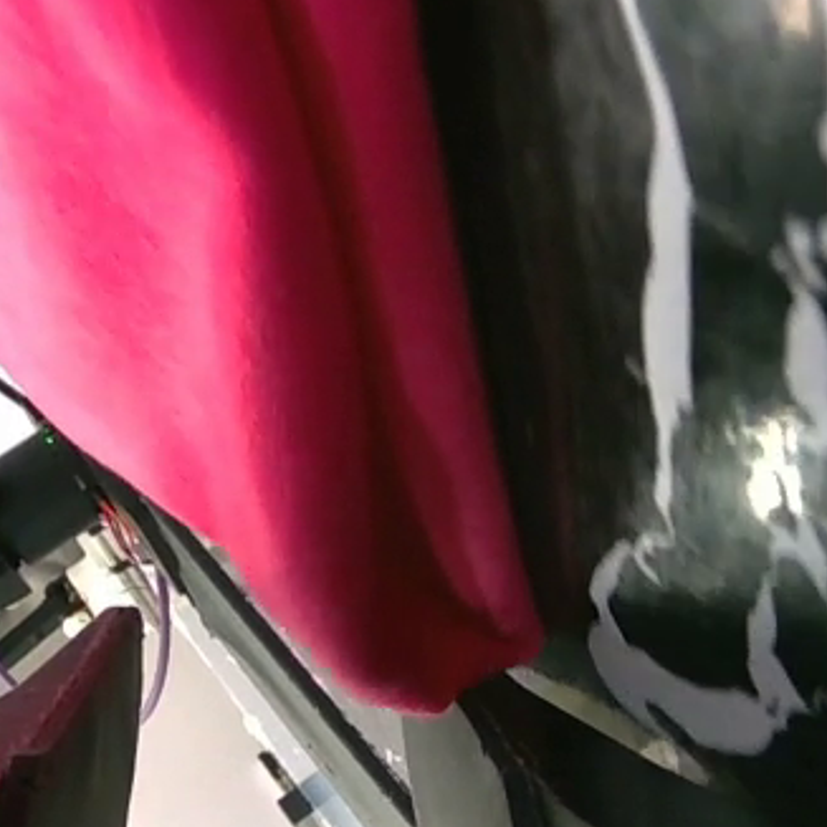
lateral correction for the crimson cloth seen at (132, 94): 0.8 cm left
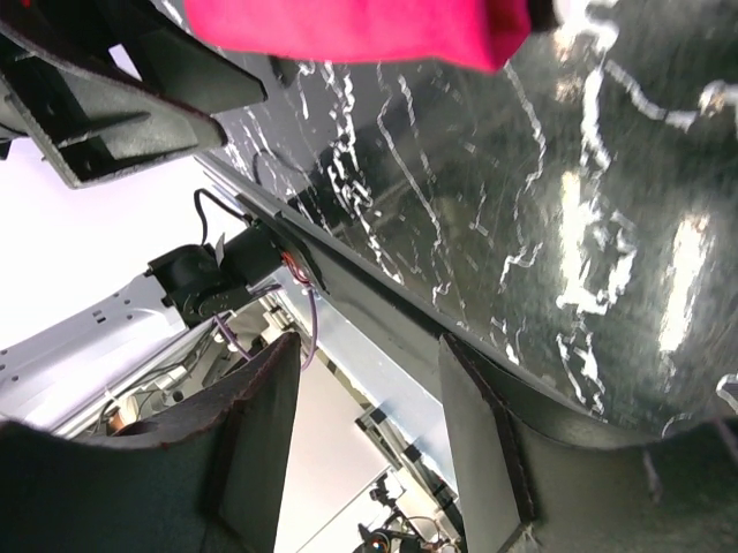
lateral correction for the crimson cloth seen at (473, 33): 2.4 cm right
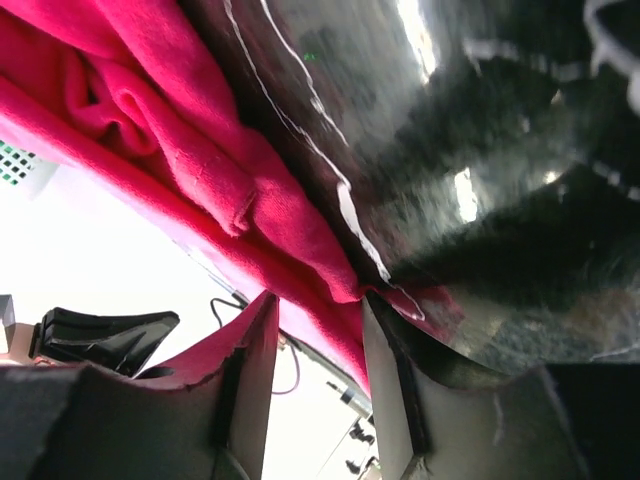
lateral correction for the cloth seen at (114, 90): 4.6 cm left
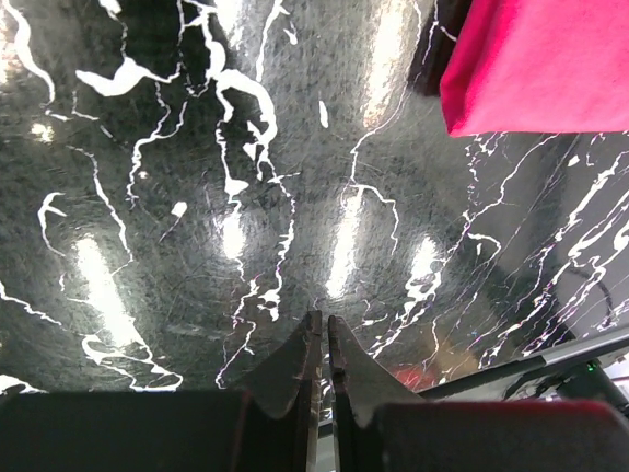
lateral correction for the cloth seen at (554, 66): 7.5 cm right
